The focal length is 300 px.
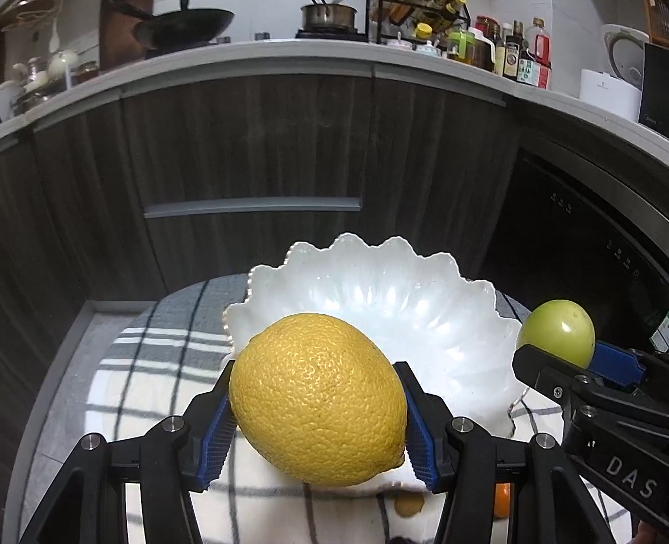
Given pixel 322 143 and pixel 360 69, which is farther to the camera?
pixel 322 143

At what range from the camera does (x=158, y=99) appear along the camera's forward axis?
0.52m

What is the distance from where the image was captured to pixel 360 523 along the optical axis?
6.83 inches

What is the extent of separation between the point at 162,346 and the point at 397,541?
0.31 metres

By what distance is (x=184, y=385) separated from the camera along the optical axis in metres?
0.26

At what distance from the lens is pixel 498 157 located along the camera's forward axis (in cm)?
69.0

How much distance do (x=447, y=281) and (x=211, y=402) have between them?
1.021 ft

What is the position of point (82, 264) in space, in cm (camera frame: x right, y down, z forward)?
(-85.3, -4.0, 75.2)

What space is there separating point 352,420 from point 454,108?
75.3 cm

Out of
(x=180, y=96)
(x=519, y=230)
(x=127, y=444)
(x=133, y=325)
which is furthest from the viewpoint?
(x=519, y=230)

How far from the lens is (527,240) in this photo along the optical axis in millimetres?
647

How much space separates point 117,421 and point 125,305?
87.1cm

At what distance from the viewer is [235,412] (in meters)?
0.08

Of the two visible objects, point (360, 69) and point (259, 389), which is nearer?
point (259, 389)

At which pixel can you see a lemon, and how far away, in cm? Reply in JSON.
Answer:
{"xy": [318, 399], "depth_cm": 7.3}

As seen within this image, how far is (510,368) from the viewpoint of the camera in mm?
238

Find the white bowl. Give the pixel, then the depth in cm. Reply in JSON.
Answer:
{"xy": [417, 300], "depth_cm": 35.0}

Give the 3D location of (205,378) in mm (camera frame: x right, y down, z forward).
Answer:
(-131, 108, 270)

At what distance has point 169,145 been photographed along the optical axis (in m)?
0.60
